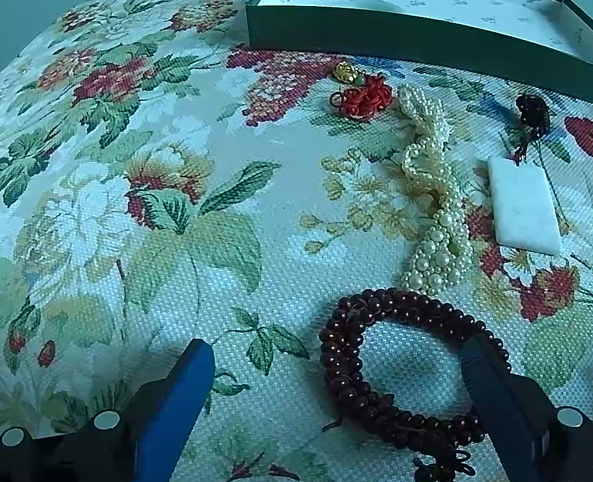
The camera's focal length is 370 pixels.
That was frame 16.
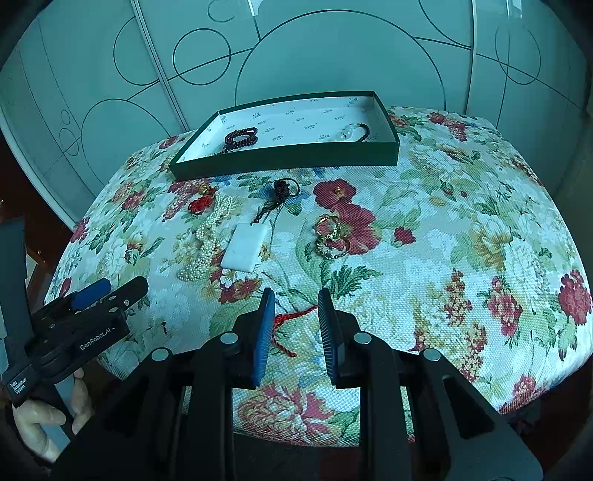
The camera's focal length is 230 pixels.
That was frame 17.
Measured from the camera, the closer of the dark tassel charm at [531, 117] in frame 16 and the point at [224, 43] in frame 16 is the dark tassel charm at [531, 117] in frame 16.
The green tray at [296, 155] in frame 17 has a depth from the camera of 11 in.
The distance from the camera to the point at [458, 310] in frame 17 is 6 in.
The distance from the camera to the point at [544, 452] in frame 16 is 2 in.
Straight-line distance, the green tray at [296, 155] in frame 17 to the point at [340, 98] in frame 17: 8 in.
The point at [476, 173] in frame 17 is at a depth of 9 in.
